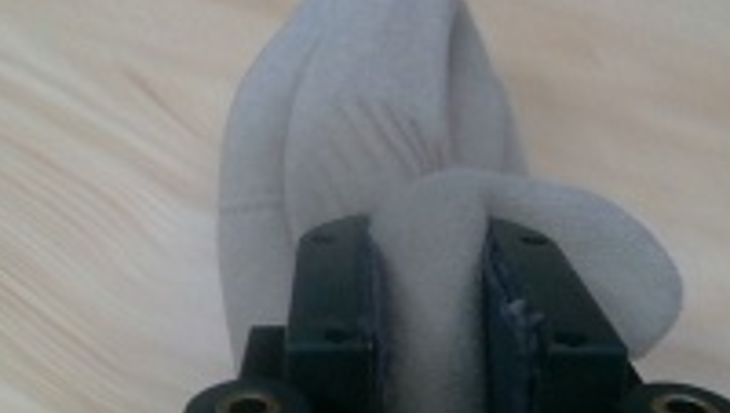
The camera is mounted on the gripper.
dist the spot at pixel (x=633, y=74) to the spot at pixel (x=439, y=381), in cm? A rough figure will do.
16 cm
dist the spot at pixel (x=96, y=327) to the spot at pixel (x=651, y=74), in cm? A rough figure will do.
16 cm
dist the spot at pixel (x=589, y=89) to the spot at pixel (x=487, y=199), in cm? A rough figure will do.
12 cm
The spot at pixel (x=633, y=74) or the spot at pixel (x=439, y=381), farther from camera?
the spot at pixel (x=633, y=74)
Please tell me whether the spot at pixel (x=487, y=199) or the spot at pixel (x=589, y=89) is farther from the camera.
the spot at pixel (x=589, y=89)
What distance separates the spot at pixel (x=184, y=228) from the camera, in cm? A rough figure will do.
20 cm
